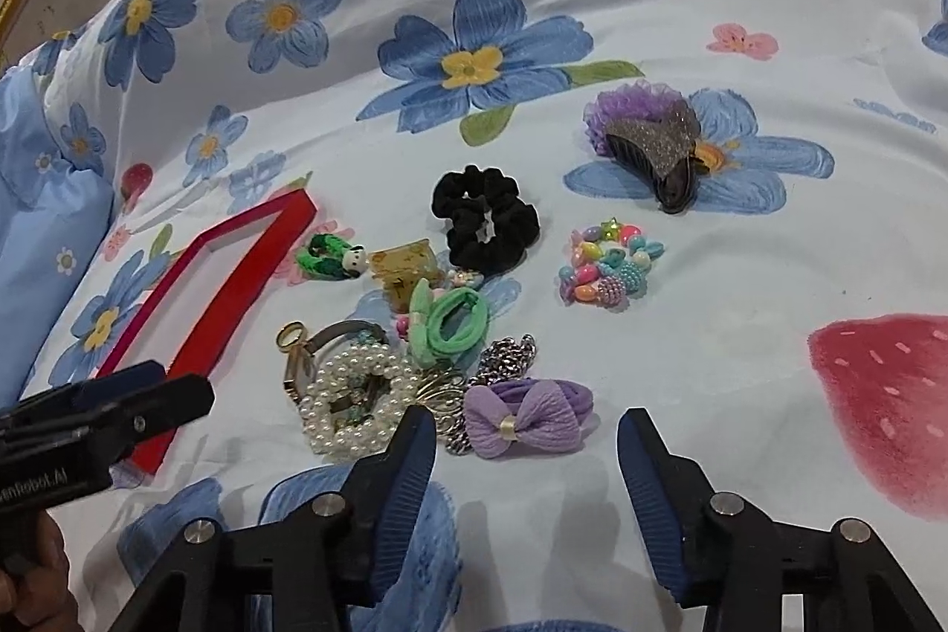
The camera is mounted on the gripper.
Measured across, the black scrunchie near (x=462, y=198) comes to 5.0 cm.
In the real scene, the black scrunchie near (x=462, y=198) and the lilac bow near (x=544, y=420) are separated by 18.1 cm, point to point.
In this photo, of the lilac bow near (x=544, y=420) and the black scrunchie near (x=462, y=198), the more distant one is the black scrunchie.
